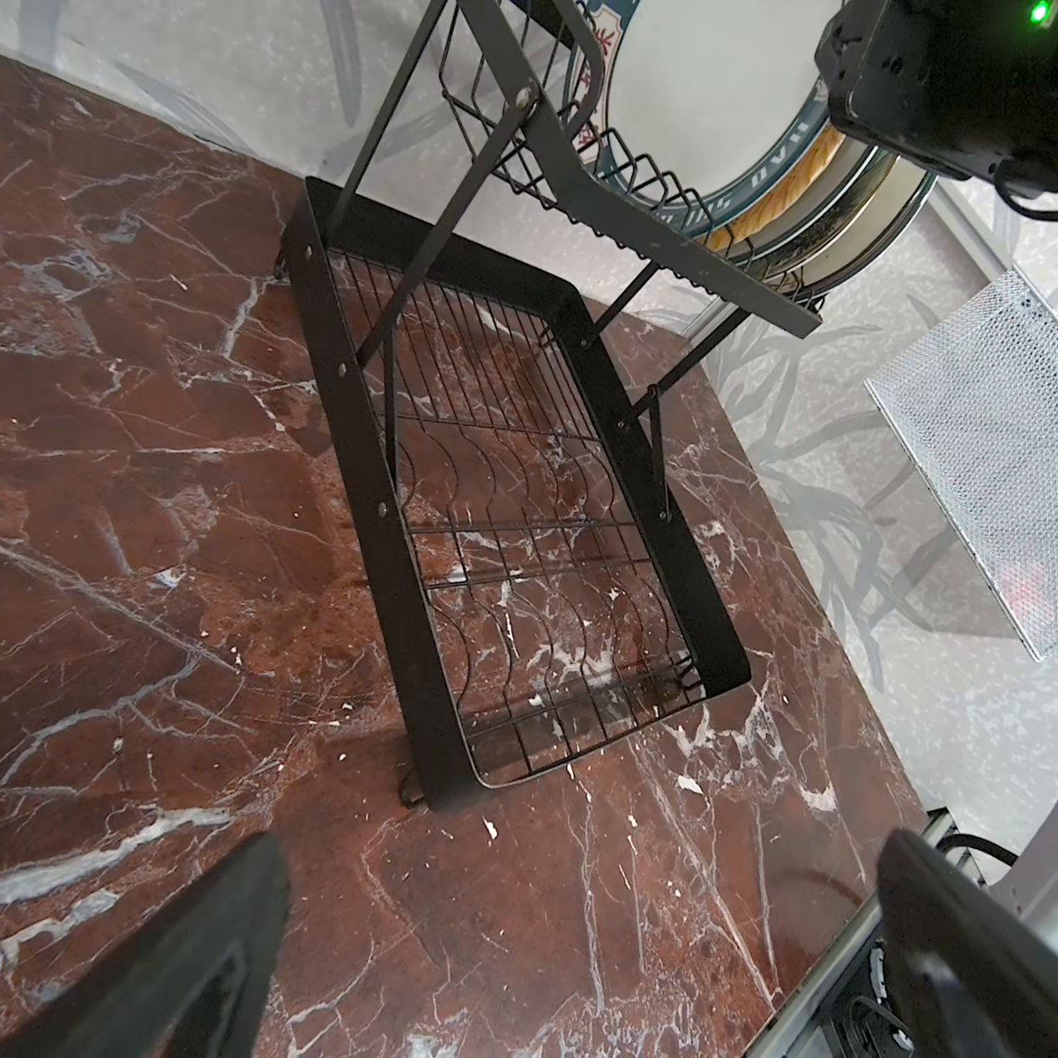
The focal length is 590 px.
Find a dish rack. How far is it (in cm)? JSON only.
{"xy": [560, 633], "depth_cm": 46.6}
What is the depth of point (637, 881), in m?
0.403
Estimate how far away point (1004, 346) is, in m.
0.690
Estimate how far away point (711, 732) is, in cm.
52.8
